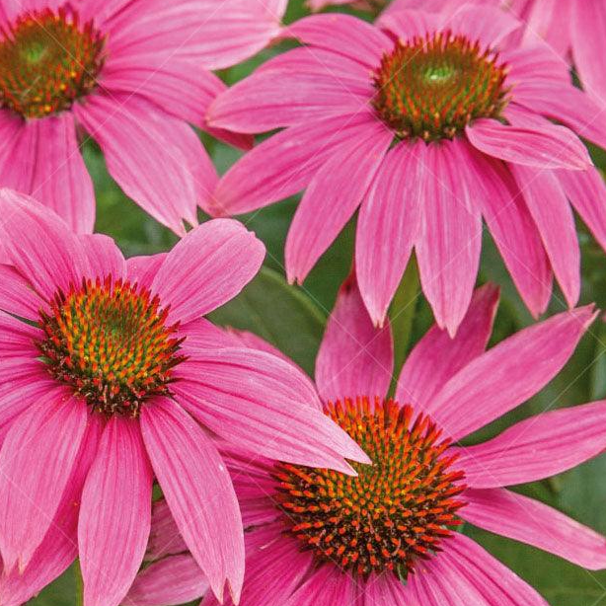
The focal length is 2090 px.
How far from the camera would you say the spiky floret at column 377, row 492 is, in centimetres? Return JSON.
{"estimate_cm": 38}
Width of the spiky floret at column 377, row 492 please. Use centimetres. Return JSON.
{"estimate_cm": 3}
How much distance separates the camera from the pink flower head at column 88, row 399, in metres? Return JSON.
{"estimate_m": 0.37}
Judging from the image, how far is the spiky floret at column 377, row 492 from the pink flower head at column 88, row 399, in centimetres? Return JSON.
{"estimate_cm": 6}
